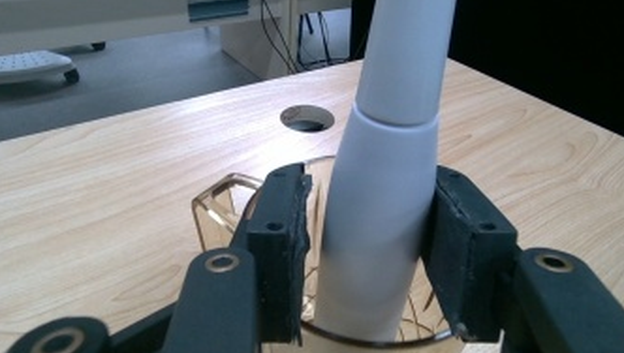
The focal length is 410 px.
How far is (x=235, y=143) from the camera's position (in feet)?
1.088

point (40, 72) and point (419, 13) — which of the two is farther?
point (40, 72)

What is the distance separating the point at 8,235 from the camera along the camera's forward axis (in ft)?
0.792

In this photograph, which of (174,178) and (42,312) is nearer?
(42,312)

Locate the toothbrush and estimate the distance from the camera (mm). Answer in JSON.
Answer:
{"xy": [386, 182], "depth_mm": 85}

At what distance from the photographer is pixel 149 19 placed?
119.9 cm

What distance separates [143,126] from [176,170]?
0.069m

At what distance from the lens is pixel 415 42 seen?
0.075 metres

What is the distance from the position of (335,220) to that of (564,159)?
0.331 meters

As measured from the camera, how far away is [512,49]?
1086 mm

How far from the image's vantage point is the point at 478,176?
0.317m

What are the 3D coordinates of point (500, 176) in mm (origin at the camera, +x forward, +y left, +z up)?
(321, -150, 1)

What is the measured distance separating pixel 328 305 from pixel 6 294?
194mm

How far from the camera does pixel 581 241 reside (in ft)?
0.878

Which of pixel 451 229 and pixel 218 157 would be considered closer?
pixel 451 229

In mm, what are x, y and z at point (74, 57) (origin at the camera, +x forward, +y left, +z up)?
(1722, 999, 502)

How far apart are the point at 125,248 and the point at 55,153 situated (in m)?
0.121

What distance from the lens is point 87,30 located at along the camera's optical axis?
44.23 inches
